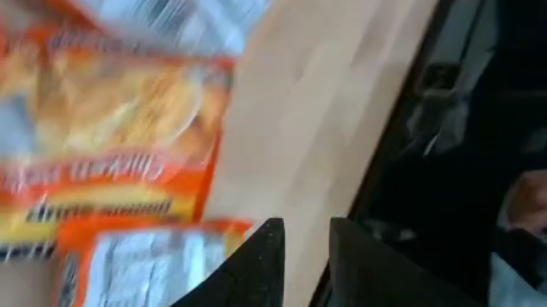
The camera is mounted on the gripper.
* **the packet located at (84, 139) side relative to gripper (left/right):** Left.
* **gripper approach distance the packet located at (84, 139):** 7 cm.
